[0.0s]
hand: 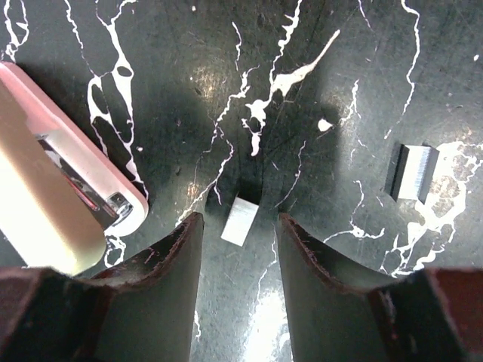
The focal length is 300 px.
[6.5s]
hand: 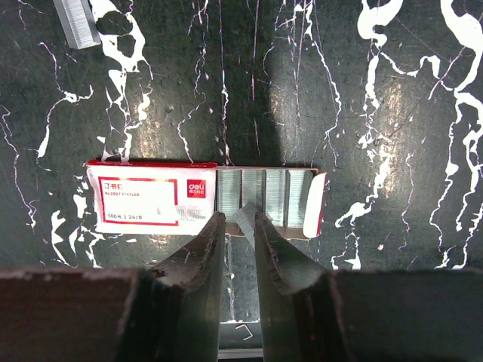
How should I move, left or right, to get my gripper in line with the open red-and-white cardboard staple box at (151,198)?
left
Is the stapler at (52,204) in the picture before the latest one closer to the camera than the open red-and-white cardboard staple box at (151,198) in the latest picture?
Yes
